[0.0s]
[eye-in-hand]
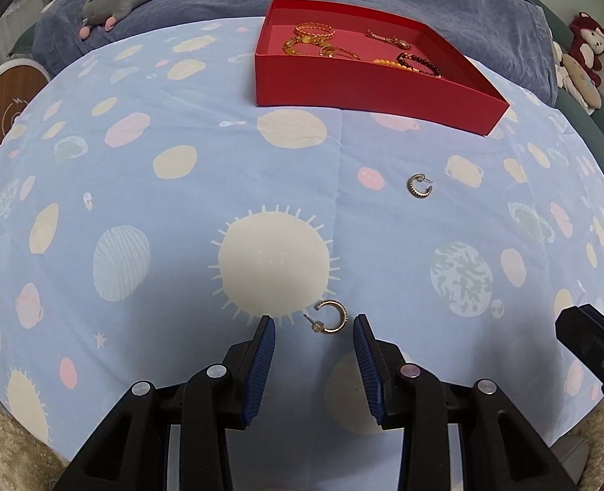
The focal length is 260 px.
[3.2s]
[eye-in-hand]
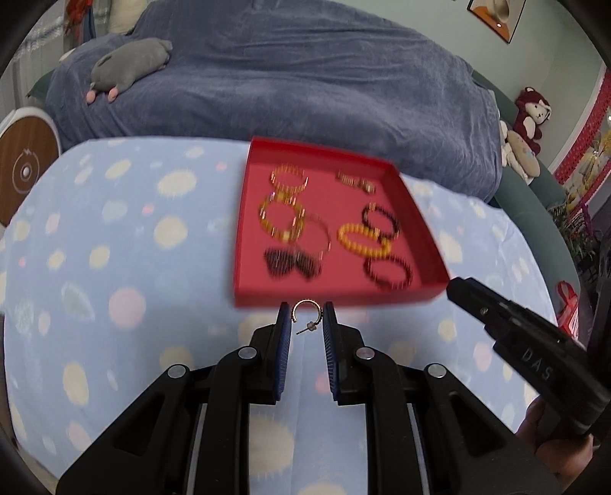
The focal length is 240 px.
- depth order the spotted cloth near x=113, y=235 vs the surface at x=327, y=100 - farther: The surface at x=327, y=100
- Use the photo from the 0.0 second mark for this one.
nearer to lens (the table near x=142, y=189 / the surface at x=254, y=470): The surface at x=254, y=470
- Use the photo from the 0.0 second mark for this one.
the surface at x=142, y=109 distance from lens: 18.9 cm
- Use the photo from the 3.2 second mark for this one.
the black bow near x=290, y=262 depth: 25.7 cm
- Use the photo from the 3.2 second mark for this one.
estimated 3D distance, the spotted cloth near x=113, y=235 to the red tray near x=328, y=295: 26.5 cm
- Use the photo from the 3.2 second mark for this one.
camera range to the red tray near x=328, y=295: 20.4 cm
